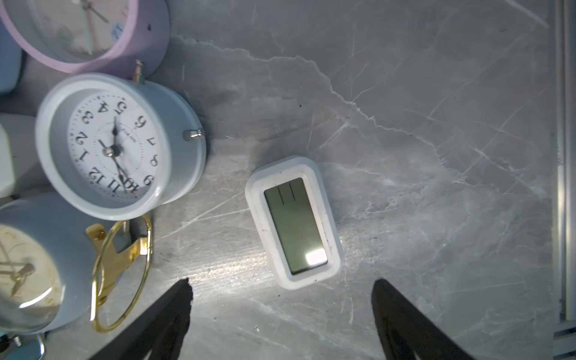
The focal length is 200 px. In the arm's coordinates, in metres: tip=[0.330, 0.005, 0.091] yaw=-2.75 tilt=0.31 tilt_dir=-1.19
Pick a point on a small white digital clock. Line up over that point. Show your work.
Small white digital clock: pixel (294, 223)
Going straight down, the gripper lands at: (283, 239)
Offset right in the picture: about 0.008 m
Offset up in the picture: about 0.011 m
Picture right, in the arm's axes = (cos(yaw), sin(yaw)) = (cos(-2.75), sin(-2.75)) = (-0.924, -0.382)
Picture up, in the arm's axes = (-sin(yaw), cos(yaw)) = (0.382, -0.924)
Move = offset right * picture right + offset up * picture up = 0.008 * (-0.924, -0.382) + 0.011 * (0.382, -0.924) = (-0.003, -0.013) m
Target = tip + move = (0.330, 0.005) + (-0.003, -0.013) = (0.327, -0.008) m
Distance to move = sqrt((-0.003)^2 + (-0.013)^2) = 0.013 m
Lined up before the move (within 0.02 m)? 0.013 < 0.02, so yes
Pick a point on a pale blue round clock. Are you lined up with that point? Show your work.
Pale blue round clock: pixel (121, 146)
Going straight down, the gripper lands at: (283, 239)
Offset right in the picture: about -0.101 m
Offset up in the picture: about 0.061 m
Picture right, in the arm's axes = (cos(yaw), sin(yaw)) = (cos(-2.75), sin(-2.75)) = (-0.924, -0.382)
Picture up, in the arm's axes = (-sin(yaw), cos(yaw)) = (0.382, -0.924)
Move = offset right * picture right + offset up * picture up = -0.101 * (-0.924, -0.382) + 0.061 * (0.382, -0.924) = (0.117, -0.018) m
Target = tip + move = (0.330, 0.005) + (0.117, -0.018) = (0.447, -0.013) m
Distance to move = sqrt(0.117^2 + (-0.018)^2) = 0.118 m
Lined up (within 0.02 m)? 0.118 >= 0.02, so no
